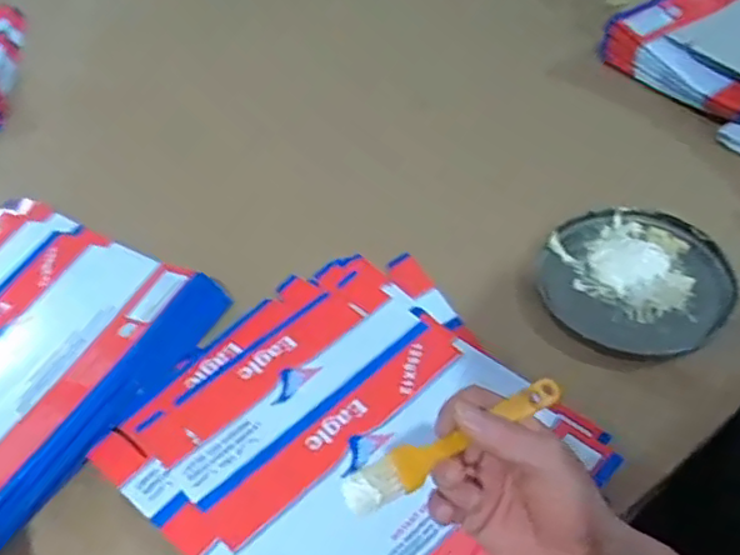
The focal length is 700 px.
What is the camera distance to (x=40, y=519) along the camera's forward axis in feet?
1.718

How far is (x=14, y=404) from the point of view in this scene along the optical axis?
57.6cm

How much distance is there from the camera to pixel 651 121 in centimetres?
77.8

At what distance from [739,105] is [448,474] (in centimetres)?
60.5

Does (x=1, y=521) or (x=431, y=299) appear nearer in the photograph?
(x=1, y=521)

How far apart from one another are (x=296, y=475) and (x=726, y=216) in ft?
1.612

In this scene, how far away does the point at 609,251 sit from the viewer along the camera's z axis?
25.61 inches

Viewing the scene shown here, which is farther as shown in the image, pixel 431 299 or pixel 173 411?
pixel 431 299

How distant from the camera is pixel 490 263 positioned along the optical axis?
1.073m

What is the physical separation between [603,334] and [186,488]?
1.185ft

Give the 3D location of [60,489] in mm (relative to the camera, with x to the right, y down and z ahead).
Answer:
(-235, 161, 536)

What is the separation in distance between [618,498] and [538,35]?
0.720 metres

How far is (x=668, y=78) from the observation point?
800 millimetres

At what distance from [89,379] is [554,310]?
1.301ft

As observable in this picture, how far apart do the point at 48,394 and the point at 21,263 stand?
0.628 feet

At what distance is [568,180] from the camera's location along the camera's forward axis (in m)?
0.872

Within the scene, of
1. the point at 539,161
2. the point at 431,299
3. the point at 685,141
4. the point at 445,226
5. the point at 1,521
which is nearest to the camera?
the point at 1,521

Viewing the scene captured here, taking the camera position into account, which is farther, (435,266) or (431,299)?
(435,266)

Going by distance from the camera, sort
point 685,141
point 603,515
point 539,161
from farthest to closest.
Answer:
point 539,161 → point 685,141 → point 603,515

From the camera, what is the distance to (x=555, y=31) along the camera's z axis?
1.025 meters

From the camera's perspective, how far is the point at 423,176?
1002 millimetres

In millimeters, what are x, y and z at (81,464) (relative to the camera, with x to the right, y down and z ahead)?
(-223, 145, 547)

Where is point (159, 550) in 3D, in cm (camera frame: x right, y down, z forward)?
(-15.1, 19.6, 50.5)
